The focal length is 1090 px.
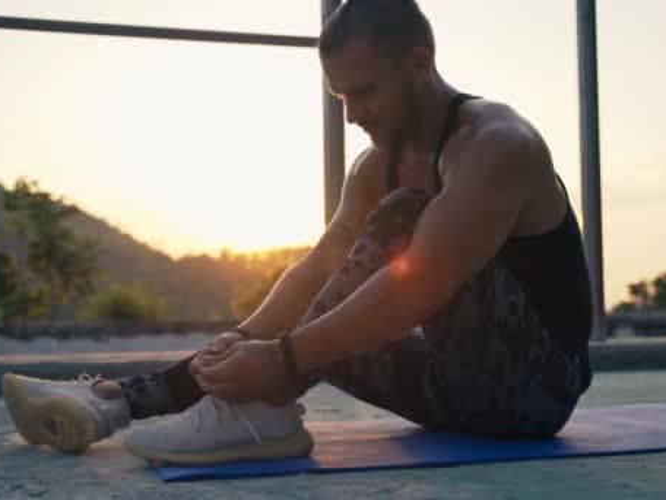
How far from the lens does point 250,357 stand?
1.67 metres

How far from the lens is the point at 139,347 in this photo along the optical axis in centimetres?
1995

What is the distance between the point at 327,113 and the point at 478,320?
2177 millimetres

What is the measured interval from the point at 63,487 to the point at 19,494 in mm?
71

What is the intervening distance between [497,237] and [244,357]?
0.42 meters

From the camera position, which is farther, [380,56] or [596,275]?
[596,275]

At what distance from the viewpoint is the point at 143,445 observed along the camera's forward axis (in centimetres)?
172

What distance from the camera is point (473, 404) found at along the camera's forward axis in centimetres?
188

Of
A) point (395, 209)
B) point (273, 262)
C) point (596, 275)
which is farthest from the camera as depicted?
point (273, 262)

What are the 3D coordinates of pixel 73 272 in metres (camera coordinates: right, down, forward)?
(-10.06, 0.88, 42.49)

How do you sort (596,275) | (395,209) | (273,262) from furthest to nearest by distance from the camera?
(273,262) > (596,275) > (395,209)

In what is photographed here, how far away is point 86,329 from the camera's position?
19.2 metres

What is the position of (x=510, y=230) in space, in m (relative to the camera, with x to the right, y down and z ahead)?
(0.27, -0.03, 1.67)

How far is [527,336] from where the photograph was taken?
176 cm

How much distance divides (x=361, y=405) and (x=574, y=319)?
1200mm

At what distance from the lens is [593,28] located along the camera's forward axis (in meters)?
4.23

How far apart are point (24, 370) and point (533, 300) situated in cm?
208

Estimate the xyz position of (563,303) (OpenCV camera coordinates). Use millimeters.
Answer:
(381, 88, 1816)

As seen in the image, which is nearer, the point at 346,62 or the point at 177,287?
the point at 346,62

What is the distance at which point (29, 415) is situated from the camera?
1.89 meters

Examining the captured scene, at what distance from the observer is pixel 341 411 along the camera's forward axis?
9.09 ft

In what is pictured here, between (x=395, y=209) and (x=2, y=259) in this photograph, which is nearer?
(x=395, y=209)

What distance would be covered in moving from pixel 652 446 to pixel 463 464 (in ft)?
1.25
